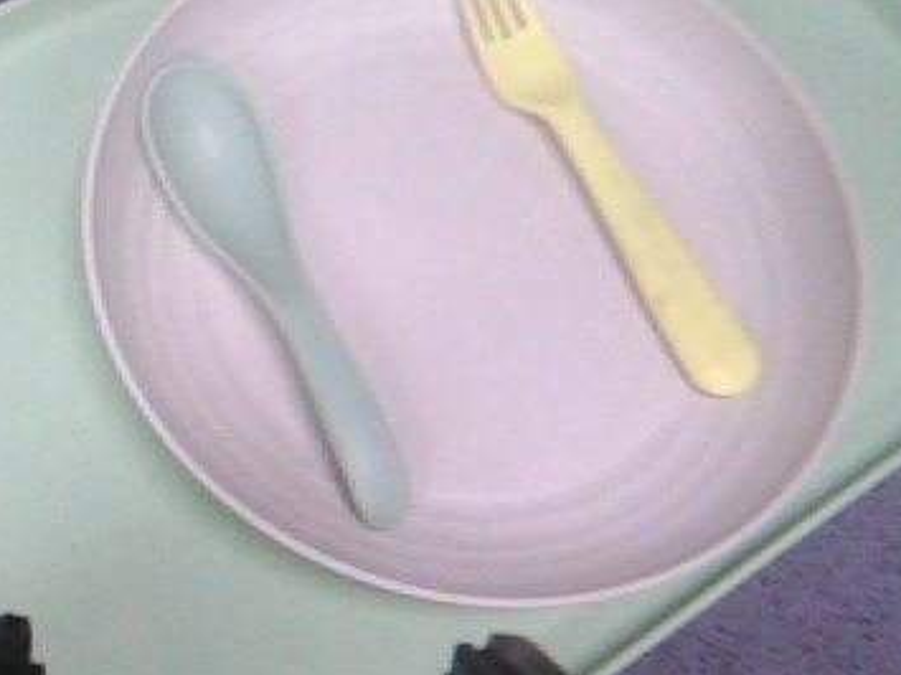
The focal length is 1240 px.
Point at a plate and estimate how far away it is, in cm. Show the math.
Position in the image: (582, 475)
Edges: (99, 121), (845, 388)
Apparent span = √((845 − 99)² + (388 − 121)²) = 792 px
Physical span ≈ 21.8 cm
Depth = focal length × physical span / apparent span = 1240 × 21.8 / 792 = 34.1 cm
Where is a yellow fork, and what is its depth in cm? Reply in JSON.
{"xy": [524, 62], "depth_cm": 40.0}
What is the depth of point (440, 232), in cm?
37.6
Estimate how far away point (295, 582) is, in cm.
33.2
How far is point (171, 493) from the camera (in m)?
0.34
